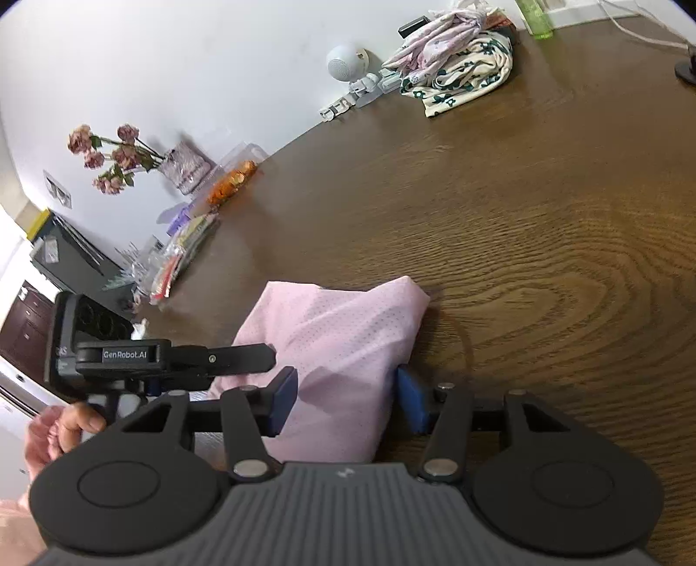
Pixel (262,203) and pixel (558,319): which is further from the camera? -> pixel (262,203)
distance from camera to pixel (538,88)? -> 9.3 inches
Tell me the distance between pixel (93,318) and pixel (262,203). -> 16.1 inches
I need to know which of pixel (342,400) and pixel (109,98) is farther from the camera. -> pixel (109,98)
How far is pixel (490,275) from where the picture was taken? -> 6.7 inches
